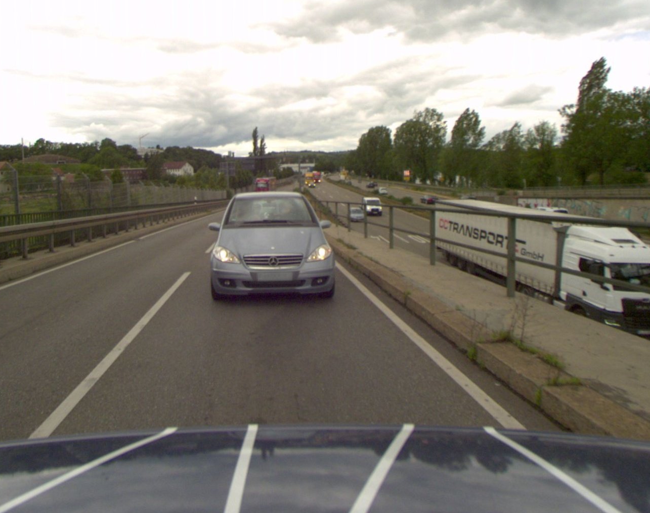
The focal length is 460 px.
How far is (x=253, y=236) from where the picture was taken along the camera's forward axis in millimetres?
6705

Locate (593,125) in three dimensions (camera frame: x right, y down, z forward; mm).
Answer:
(33834, -17452, 64461)

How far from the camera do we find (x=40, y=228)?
32.6ft

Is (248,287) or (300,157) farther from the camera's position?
(300,157)

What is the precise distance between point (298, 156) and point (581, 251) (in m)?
54.0

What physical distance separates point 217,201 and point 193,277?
38120 millimetres

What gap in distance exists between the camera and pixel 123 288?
7974 mm

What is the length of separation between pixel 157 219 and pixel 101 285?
17260 millimetres

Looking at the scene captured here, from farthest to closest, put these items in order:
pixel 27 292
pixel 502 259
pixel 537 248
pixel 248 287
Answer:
pixel 502 259
pixel 537 248
pixel 27 292
pixel 248 287

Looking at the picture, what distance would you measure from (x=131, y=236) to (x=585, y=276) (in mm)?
17193

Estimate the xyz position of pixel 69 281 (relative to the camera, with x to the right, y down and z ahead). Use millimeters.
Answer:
(-5100, 525, 8535)

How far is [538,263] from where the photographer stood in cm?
2200

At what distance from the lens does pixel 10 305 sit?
21.9 ft

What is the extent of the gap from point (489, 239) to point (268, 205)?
20.7m

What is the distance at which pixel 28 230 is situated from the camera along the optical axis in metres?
9.41

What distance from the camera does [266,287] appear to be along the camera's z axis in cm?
616

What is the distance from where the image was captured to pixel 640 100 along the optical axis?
5427 cm

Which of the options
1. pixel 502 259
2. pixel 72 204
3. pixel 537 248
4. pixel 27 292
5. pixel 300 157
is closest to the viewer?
pixel 27 292

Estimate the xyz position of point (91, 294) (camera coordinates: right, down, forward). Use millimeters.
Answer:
(-4032, 657, 7459)

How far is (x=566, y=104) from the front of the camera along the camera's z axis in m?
67.0

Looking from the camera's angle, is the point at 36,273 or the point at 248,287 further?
the point at 36,273

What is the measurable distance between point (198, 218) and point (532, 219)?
792 inches

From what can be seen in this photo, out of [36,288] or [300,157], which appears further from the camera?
[300,157]
